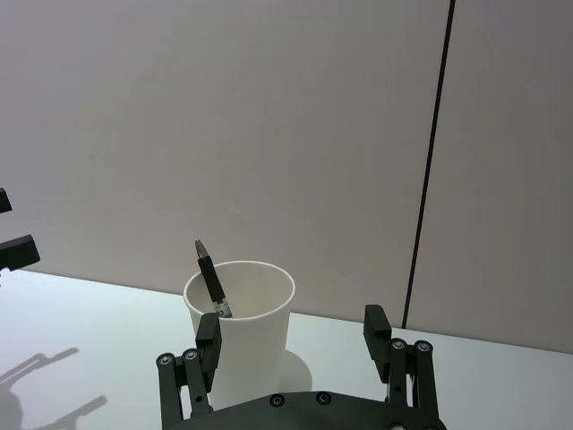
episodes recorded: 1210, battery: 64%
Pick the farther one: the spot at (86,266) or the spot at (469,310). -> the spot at (86,266)
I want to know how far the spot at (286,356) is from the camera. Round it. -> 37cm
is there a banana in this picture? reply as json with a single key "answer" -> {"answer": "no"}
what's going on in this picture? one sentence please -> a black gripper is in front of a white cup with a dark pen-like object sticking out of it, on a white table by a plain wall.
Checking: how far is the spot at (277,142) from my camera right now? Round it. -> 37cm
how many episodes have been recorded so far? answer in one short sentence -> 1210 episodes have been recorded so far.
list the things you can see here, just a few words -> white cup, pen-like object, gripper fingers, white table, wall
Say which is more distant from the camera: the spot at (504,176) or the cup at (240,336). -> the spot at (504,176)
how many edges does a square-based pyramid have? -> eight edges
